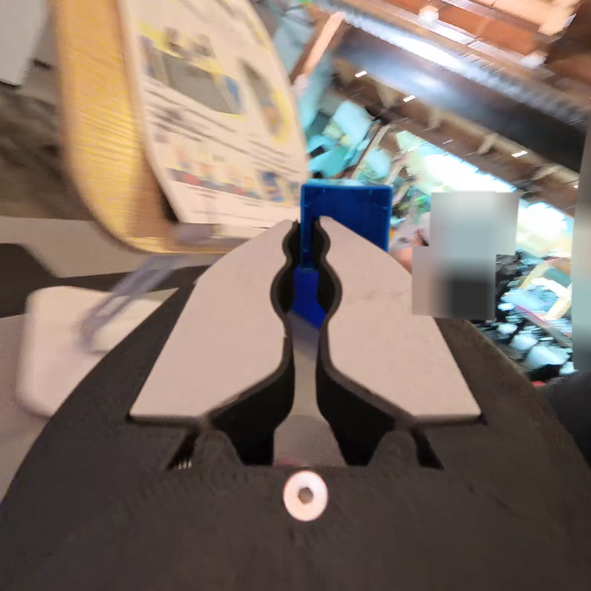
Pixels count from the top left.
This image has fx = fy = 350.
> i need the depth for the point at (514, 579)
approx. 4.6 centimeters
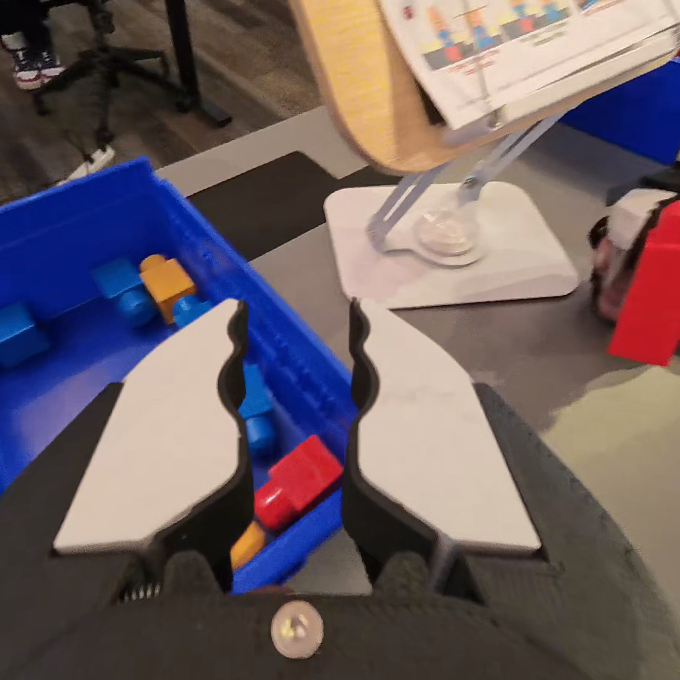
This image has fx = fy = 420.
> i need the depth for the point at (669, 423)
approx. 34.9 centimeters
